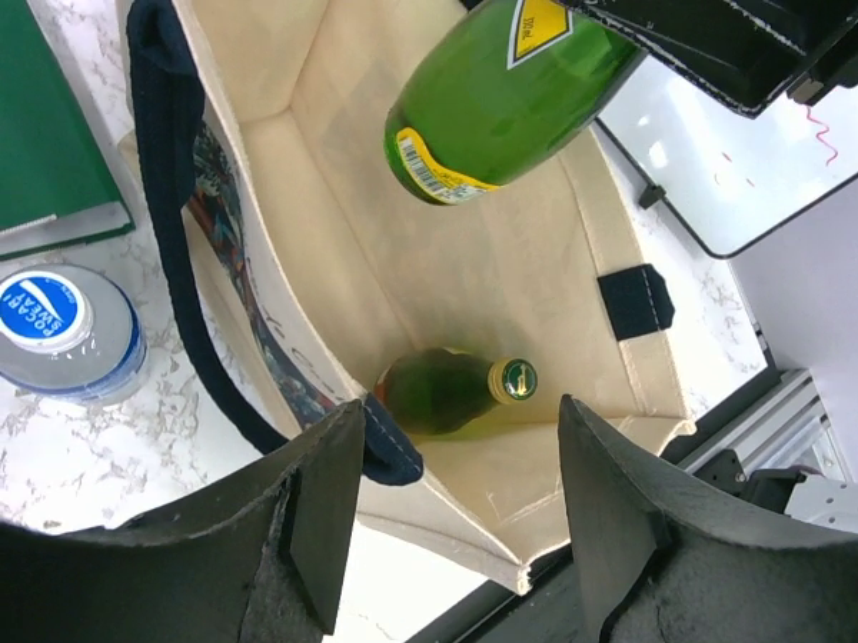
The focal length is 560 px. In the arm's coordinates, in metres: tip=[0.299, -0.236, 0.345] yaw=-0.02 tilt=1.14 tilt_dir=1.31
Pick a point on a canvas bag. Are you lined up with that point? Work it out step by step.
Canvas bag: at (329, 275)
Where the gripper would land if it went straight down: (270, 446)
Offset right in the image: about 0.037 m
Offset up in the image: about 0.143 m
Image right, in the arm's axes = (cos(yaw), sin(yaw)) = (cos(-0.02), sin(-0.02)) = (1.000, -0.020)
Image up, in the arm's axes = (-sin(yaw), cos(yaw)) = (0.020, 1.000)
Move = offset right * image right + offset up * image up = 0.037 * (1.000, -0.020) + 0.143 * (0.020, 1.000) = (0.040, 0.142) m
Target = tip + move = (0.299, -0.236) + (0.040, 0.142) = (0.339, -0.094) m
Distance to move = sqrt(0.040^2 + 0.142^2) = 0.148 m
Lined up (within 0.02 m)? 0.148 >= 0.02, so no
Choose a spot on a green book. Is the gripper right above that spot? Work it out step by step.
Green book: at (59, 192)
Where the gripper would land if it went straight down: (270, 446)
Offset right in the image: about -0.145 m
Offset up in the image: about 0.148 m
Image right, in the arm's axes = (cos(yaw), sin(yaw)) = (cos(-0.02), sin(-0.02)) = (1.000, -0.020)
Image up, in the arm's axes = (-sin(yaw), cos(yaw)) = (0.020, 1.000)
Move = offset right * image right + offset up * image up = -0.145 * (1.000, -0.020) + 0.148 * (0.020, 1.000) = (-0.142, 0.151) m
Target = tip + move = (0.299, -0.236) + (-0.142, 0.151) = (0.157, -0.085) m
Distance to move = sqrt((-0.142)^2 + 0.151^2) = 0.207 m
Lined up (within 0.02 m)? 0.207 >= 0.02, so no
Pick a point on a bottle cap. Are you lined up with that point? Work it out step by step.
Bottle cap: at (46, 315)
Where the gripper would land if it went straight down: (270, 446)
Offset right in the image: about -0.116 m
Offset up in the image: about 0.043 m
Image right, in the arm's axes = (cos(yaw), sin(yaw)) = (cos(-0.02), sin(-0.02)) = (1.000, -0.020)
Image up, in the arm's axes = (-sin(yaw), cos(yaw)) = (0.020, 1.000)
Move = offset right * image right + offset up * image up = -0.116 * (1.000, -0.020) + 0.043 * (0.020, 1.000) = (-0.115, 0.045) m
Target = tip + move = (0.299, -0.236) + (-0.115, 0.045) = (0.184, -0.191) m
Distance to move = sqrt((-0.115)^2 + 0.045^2) = 0.123 m
Lined up (within 0.02 m)? 0.123 >= 0.02, so no
